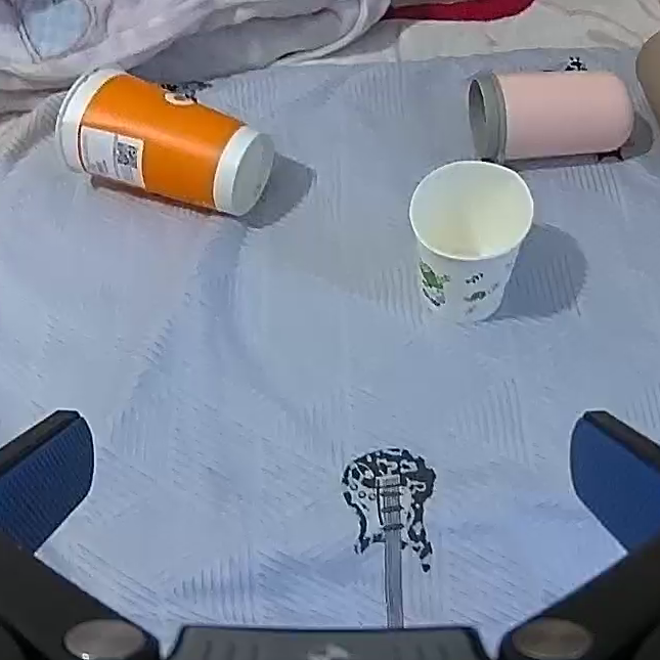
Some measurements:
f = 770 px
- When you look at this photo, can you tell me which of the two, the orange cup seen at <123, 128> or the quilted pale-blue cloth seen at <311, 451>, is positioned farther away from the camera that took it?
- The orange cup.
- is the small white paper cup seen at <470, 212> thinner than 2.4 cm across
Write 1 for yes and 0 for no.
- 0
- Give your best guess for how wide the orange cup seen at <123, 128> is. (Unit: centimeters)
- Approximately 6.9 cm.
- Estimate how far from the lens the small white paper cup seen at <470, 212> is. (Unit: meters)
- Approximately 0.421 m.
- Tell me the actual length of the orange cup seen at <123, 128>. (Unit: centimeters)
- Approximately 15.0 cm.
